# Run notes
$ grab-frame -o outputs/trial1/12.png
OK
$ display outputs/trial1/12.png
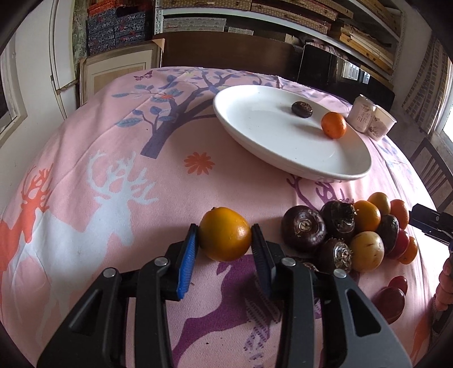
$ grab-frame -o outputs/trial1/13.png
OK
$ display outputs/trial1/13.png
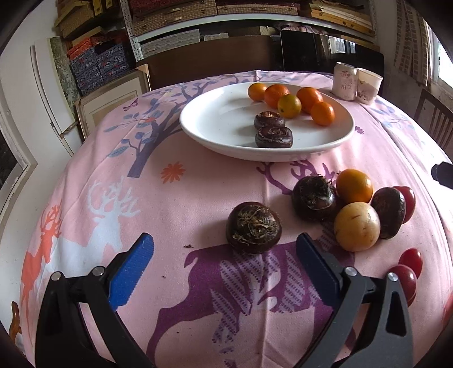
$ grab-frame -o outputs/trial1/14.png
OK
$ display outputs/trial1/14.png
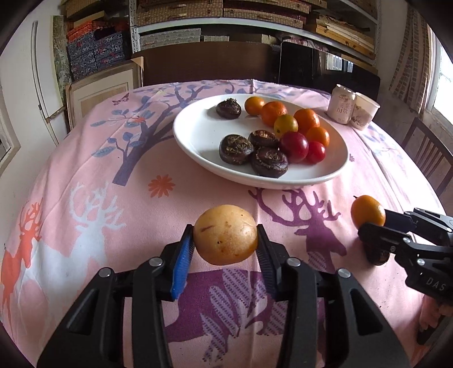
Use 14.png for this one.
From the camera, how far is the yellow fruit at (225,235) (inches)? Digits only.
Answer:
3.9
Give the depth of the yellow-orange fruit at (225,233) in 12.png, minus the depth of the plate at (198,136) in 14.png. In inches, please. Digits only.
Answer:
-5.4
